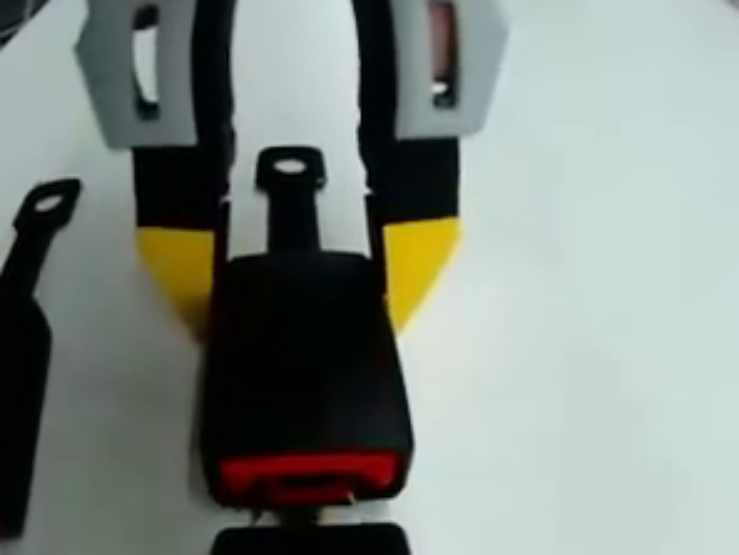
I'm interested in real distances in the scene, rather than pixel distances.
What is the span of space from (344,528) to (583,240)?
0.537 feet

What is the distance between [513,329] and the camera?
18.0 cm

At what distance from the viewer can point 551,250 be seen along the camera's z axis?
0.210 meters

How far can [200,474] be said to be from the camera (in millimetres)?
133

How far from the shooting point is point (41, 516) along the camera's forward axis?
0.117m

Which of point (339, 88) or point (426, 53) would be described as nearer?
point (426, 53)

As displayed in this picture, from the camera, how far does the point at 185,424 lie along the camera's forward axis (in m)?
0.142

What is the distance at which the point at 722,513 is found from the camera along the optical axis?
14.4 cm

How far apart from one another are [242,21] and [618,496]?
1.154 feet

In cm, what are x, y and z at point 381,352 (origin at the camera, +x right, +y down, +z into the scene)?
(0.3, 1.9, 13.3)

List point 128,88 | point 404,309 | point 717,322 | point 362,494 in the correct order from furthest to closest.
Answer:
1. point 717,322
2. point 404,309
3. point 362,494
4. point 128,88

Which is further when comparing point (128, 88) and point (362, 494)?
point (362, 494)

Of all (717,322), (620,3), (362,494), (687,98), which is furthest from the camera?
(620,3)

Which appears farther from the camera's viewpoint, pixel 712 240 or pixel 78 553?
pixel 712 240

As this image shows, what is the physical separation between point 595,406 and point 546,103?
0.662 ft

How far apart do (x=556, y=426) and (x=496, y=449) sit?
0.077ft

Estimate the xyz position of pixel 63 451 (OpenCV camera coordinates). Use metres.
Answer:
(-0.091, 0.049, 0.131)

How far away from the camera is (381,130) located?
0.119 meters

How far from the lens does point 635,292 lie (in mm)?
203

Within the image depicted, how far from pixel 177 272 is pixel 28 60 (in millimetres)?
299

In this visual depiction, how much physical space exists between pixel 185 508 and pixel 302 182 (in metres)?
0.128

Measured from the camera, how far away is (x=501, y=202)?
8.84 inches

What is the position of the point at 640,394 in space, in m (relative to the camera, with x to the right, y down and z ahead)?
(0.099, 0.037, 0.170)
